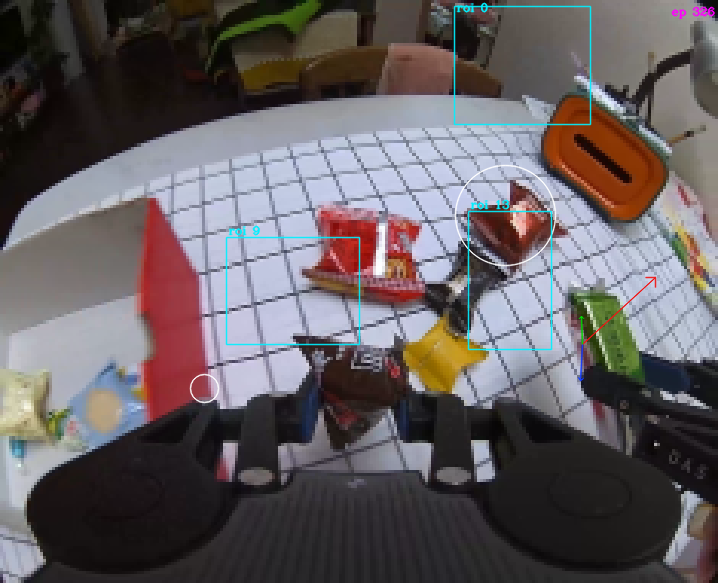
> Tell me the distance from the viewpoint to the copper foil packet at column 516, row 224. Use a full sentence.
Along the camera's viewing axis, the copper foil packet at column 516, row 224 is 30.2 centimeters out.
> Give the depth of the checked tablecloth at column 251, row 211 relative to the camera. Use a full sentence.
The checked tablecloth at column 251, row 211 appears at a camera distance of 33.4 centimeters.
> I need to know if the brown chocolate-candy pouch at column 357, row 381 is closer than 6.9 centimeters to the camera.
No.
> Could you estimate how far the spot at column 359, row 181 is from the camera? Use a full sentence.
The photo places the spot at column 359, row 181 at a depth of 36.6 centimeters.
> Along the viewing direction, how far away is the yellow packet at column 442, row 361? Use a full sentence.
Relative to the camera, the yellow packet at column 442, row 361 sits at a depth of 24.8 centimeters.
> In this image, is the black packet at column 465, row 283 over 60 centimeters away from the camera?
No.
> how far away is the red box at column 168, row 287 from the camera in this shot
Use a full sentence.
From the lens, the red box at column 168, row 287 is about 19.9 centimeters away.
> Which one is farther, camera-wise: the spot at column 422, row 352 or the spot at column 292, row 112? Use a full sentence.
Between the spot at column 422, row 352 and the spot at column 292, row 112, the object deeper in the scene is the spot at column 292, row 112.
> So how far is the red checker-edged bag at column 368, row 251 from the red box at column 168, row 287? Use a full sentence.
In the real scene, the red checker-edged bag at column 368, row 251 and the red box at column 168, row 287 are separated by 16.0 centimeters, point to point.
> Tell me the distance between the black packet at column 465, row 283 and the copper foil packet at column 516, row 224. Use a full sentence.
From the black packet at column 465, row 283 to the copper foil packet at column 516, row 224 it is 9.5 centimeters.
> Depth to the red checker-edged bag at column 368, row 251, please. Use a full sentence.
The camera is separated from the red checker-edged bag at column 368, row 251 by 27.9 centimeters.
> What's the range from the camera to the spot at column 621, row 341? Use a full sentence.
The distance from the camera to the spot at column 621, row 341 is 15.8 centimeters.
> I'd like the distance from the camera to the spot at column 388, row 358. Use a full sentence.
From the lens, the spot at column 388, row 358 is about 13.5 centimeters away.
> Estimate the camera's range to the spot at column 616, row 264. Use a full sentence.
The distance between the camera and the spot at column 616, row 264 comes out to 34.6 centimeters.
